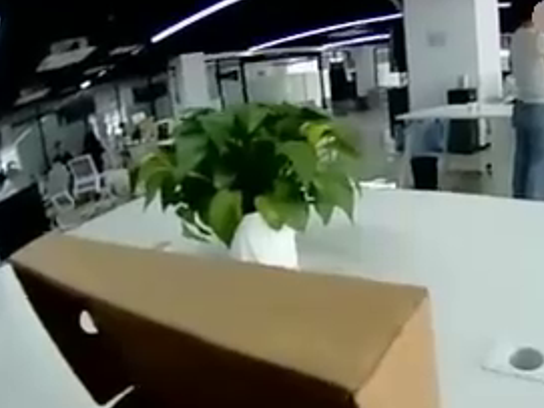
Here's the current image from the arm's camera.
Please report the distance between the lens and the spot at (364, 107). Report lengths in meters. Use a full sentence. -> Relative to the camera, the spot at (364, 107) sits at a depth of 5.9 m.
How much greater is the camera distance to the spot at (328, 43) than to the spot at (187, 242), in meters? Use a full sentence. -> The depth of the spot at (328, 43) exceeds that of the spot at (187, 242) by 5.0 m.
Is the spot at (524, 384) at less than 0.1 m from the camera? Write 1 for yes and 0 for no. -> 0
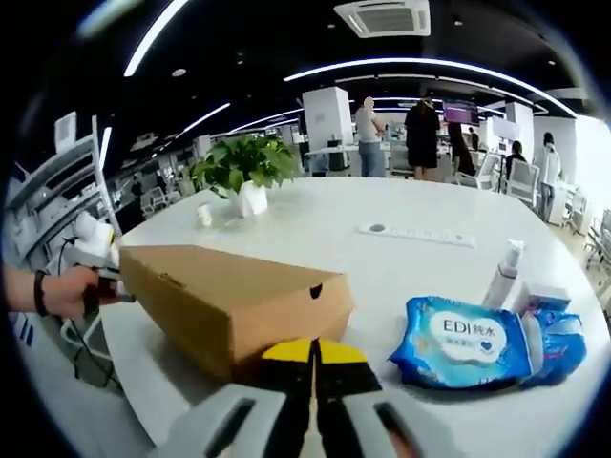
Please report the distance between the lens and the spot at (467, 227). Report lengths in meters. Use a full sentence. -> Relative to the camera, the spot at (467, 227) sits at a depth of 0.4 m.
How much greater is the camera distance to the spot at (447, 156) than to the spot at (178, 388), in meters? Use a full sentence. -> The depth of the spot at (447, 156) exceeds that of the spot at (178, 388) by 2.0 m.
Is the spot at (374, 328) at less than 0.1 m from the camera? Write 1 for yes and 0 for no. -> 0
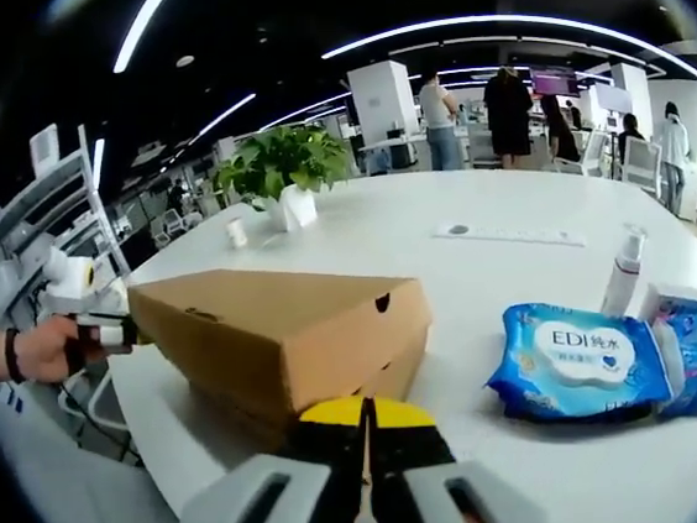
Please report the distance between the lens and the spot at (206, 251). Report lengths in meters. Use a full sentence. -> Relative to the camera, the spot at (206, 251) sits at a depth of 0.8 m.
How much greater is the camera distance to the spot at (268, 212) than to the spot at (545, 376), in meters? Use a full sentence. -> The depth of the spot at (268, 212) exceeds that of the spot at (545, 376) by 0.6 m.
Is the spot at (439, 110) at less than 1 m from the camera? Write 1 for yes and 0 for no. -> 0
